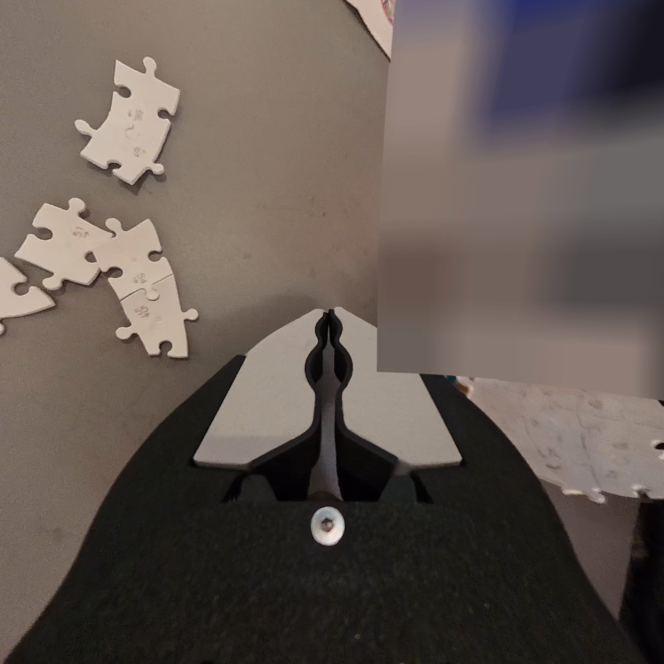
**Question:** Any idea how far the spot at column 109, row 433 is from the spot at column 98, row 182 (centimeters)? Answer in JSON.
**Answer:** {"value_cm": 11.7}

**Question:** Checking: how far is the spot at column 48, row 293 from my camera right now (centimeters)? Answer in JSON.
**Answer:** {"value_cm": 12.2}

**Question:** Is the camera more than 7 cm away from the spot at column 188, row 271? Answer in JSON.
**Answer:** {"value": true}

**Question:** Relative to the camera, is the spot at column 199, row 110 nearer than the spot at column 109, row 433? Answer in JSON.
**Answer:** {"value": false}

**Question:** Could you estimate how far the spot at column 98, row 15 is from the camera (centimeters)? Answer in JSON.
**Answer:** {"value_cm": 14.0}

